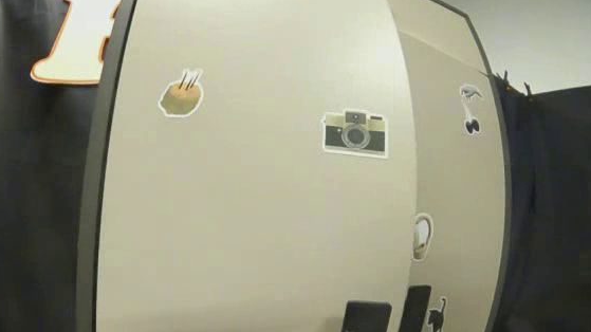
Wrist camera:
closer: point 143,3 or point 431,112: Point 143,3
farther object (point 309,67 | point 18,262): Point 18,262
sensor-to-point 134,331 distance: 21.4 cm
